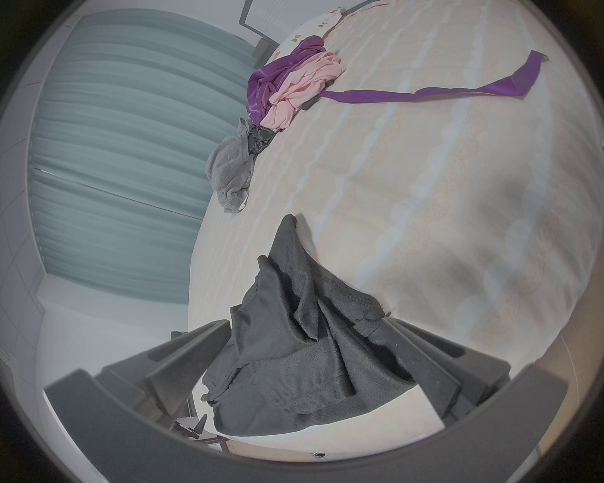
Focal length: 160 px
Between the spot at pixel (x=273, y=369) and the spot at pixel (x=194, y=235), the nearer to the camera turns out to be the spot at pixel (x=273, y=369).
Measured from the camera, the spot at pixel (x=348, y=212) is 15.4 cm away.
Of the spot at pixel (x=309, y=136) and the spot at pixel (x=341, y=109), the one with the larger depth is the spot at pixel (x=309, y=136).
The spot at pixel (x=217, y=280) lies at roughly 45.7 cm from the camera.
